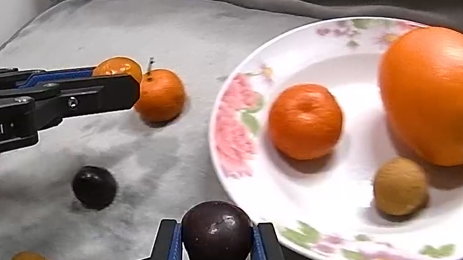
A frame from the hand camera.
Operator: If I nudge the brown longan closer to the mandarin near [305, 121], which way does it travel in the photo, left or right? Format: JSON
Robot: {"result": "left"}
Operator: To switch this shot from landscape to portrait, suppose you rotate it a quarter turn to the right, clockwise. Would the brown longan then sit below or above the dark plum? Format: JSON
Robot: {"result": "below"}
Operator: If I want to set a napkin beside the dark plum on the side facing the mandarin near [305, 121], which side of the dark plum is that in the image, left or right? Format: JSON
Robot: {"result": "right"}
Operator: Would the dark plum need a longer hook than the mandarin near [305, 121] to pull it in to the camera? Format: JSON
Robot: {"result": "no"}
